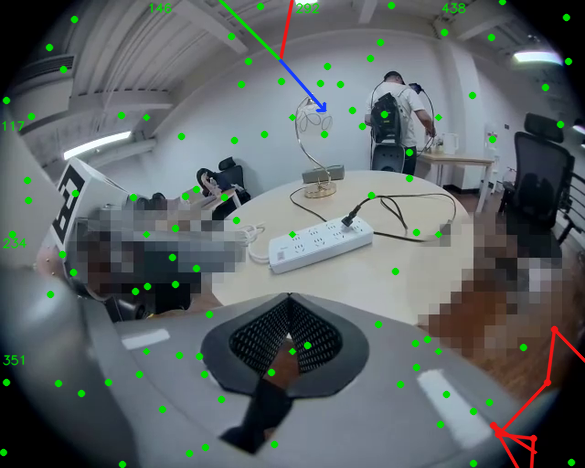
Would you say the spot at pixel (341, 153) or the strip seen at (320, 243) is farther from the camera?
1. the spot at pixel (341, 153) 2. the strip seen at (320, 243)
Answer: 1
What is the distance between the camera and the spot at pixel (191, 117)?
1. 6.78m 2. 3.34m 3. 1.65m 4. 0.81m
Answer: 3
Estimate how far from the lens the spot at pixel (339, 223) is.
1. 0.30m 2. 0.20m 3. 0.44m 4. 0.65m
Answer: 1
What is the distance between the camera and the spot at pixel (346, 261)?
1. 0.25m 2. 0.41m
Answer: 1
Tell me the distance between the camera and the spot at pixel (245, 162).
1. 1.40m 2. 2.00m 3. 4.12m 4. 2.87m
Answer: 2
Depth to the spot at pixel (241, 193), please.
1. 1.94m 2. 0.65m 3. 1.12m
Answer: 1
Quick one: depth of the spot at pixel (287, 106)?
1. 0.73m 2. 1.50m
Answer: 2
